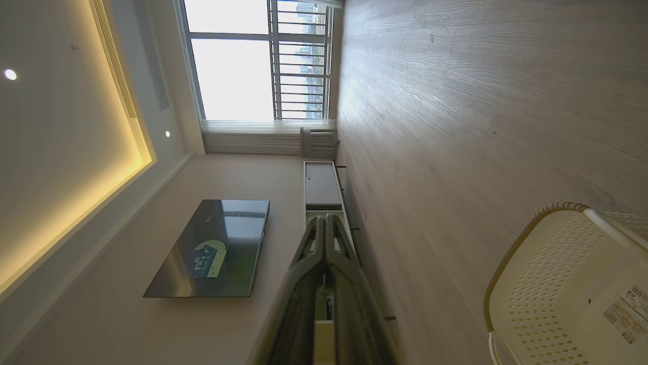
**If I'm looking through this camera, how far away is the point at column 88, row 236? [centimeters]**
206.0

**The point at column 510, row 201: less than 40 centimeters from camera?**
No

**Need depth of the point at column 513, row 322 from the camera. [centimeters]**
42.8

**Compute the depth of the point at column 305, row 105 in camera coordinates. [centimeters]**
381.6

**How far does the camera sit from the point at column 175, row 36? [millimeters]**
2948

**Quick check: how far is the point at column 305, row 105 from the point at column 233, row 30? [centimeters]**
135.7

